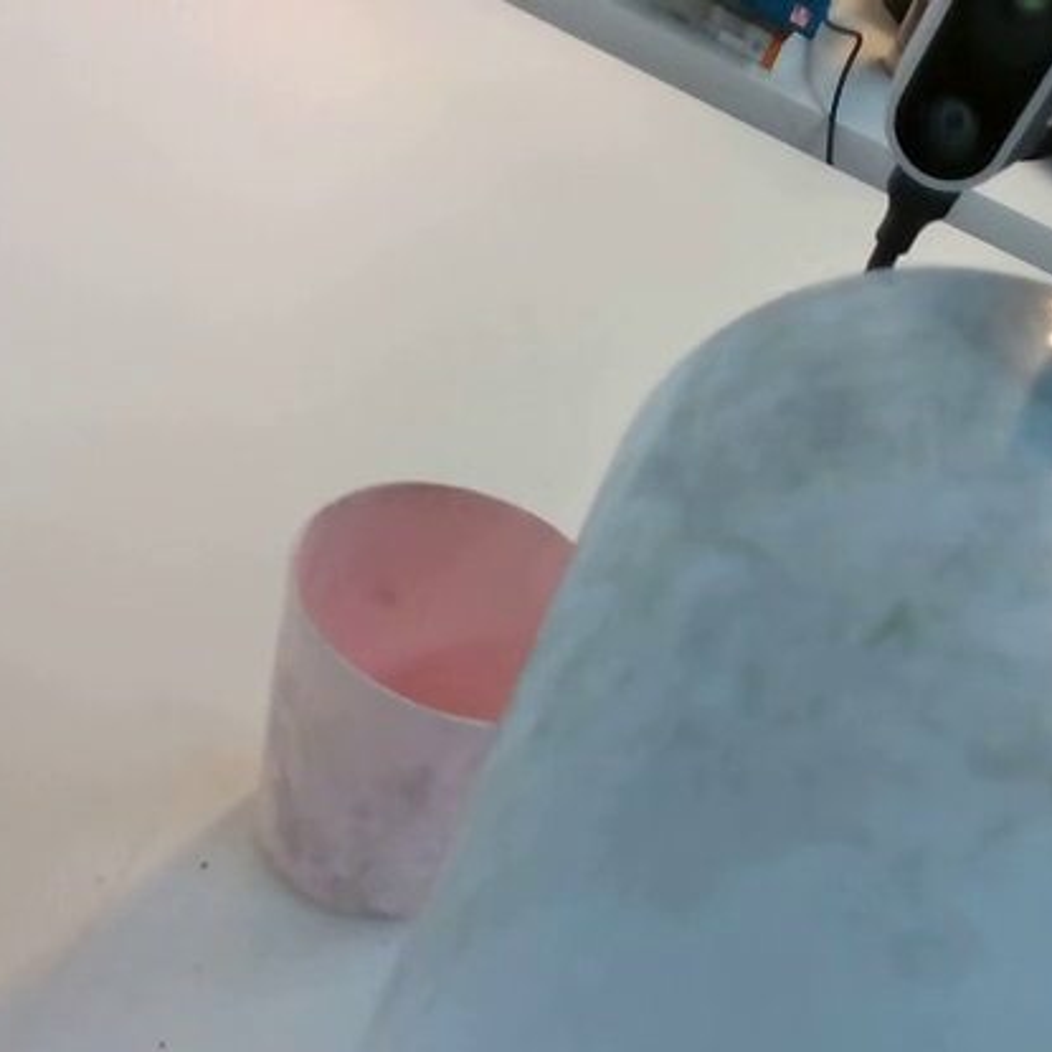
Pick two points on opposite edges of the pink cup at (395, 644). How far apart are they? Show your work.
Actual span ≈ 9.6 cm
Edge pixels: (294, 885), (460, 490)
Apparent span = √((460 - 294)² + (885 - 490)²) = 428 px
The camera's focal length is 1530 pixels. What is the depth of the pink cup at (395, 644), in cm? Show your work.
Depth = focal length × actual span / apparent span = 1530 × 9.6 / 428 = 34.3 cm
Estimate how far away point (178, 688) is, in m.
0.394
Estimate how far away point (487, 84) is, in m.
0.749
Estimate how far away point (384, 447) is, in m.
0.508
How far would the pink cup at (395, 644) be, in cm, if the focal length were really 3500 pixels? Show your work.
Depth = focal length × actual span / apparent span = 3500 × 9.6 / 428 = 78.5 cm
